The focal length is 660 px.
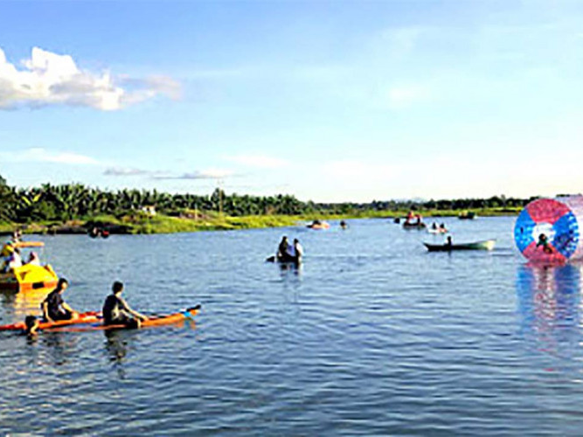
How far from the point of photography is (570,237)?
3902cm

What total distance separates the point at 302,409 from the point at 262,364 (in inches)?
152

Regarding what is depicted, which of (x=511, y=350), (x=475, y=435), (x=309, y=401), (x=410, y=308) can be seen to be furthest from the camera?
(x=410, y=308)

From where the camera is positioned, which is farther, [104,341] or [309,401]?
[104,341]

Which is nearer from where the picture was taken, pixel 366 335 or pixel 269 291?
pixel 366 335

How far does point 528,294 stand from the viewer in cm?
2896

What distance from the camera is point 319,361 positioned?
16.9 metres

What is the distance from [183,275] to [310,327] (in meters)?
22.8

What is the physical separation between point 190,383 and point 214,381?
557 mm

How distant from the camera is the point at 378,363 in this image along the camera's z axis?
16488 mm

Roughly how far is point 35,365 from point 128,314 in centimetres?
503

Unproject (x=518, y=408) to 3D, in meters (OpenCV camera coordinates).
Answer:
(4.32, 3.62, 12.63)

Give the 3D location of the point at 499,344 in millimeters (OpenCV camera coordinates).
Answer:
(5731, 3481, 18284)

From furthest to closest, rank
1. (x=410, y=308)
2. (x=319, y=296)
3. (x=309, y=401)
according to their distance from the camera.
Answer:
(x=319, y=296), (x=410, y=308), (x=309, y=401)

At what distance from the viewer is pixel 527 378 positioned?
14.7 metres

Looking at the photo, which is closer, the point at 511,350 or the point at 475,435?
the point at 475,435

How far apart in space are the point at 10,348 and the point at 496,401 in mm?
13850

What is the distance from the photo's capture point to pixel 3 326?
2212cm

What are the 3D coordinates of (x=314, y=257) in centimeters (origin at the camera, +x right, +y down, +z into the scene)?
(197, 339, 5758)

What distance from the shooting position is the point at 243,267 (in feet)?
161

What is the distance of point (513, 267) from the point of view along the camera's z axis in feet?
138

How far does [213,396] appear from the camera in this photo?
13994 mm

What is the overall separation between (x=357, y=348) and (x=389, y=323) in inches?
163
